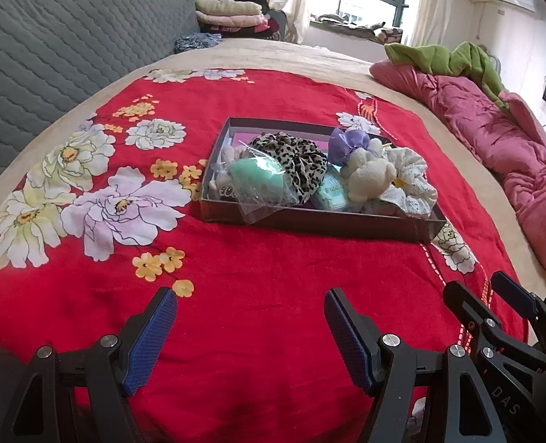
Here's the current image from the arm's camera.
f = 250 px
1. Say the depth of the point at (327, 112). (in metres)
Approximately 0.514 metres.
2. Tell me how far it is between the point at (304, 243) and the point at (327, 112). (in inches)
Approximately 15.3 inches.
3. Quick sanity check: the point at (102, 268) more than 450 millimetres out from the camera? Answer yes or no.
No.
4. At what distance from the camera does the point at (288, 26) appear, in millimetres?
Approximately 1975 millimetres.
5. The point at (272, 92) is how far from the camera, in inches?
Approximately 21.6 inches.
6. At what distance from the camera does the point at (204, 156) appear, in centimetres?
Approximately 34.1 centimetres.
